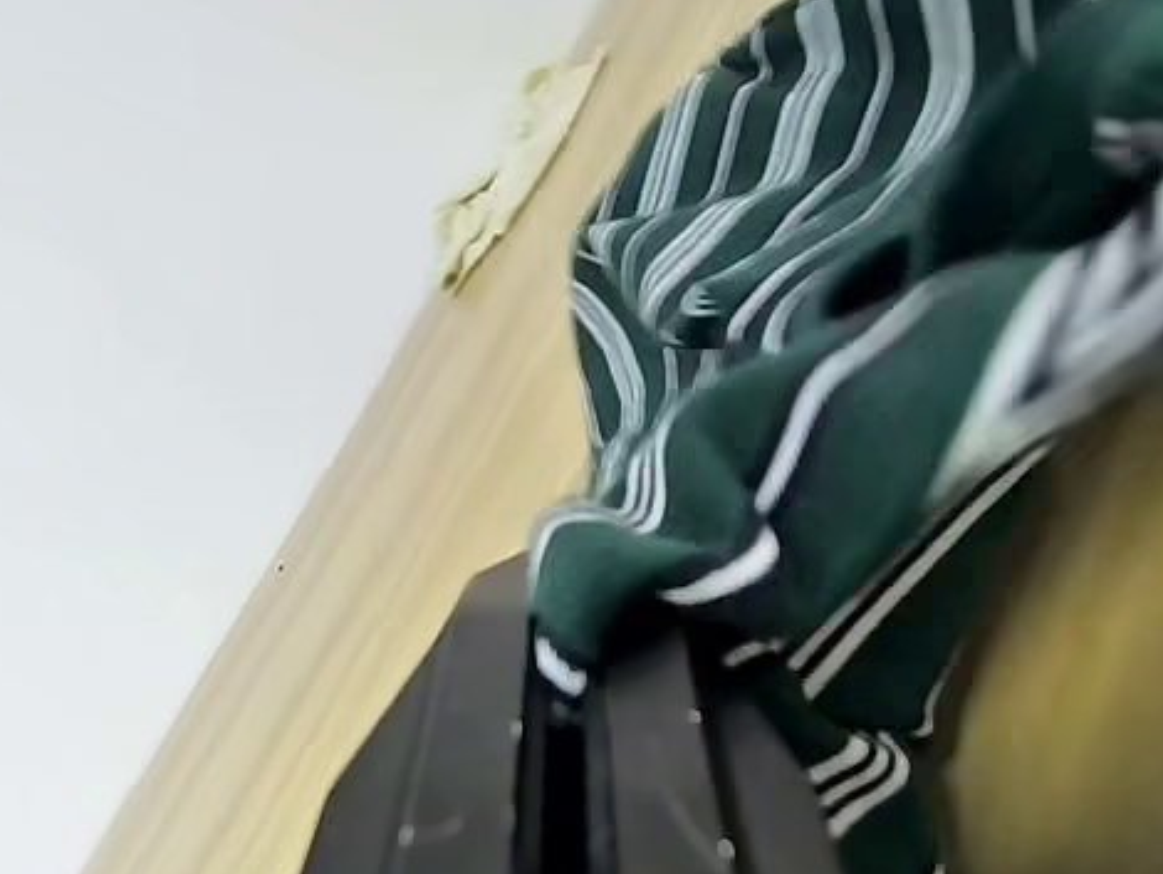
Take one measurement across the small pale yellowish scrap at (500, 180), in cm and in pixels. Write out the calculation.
Actual size ~ 19.9 cm
Edge pixels: (439, 275), (580, 59)
Size in the image = sqrt((580 - 439)**2 + (275 - 59)**2) = 258 px
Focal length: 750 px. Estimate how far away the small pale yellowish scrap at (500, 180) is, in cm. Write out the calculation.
Distance = focal length * actual size / size in the image = 750 * 19.9 / 258 = 57.8 cm
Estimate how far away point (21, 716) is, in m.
0.595
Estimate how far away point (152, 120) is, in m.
0.580
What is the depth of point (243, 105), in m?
0.602
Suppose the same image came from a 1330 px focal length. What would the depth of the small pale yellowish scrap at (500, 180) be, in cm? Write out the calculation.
Distance = focal length * actual size / size in the image = 1330 * 19.9 / 258 = 102.6 cm
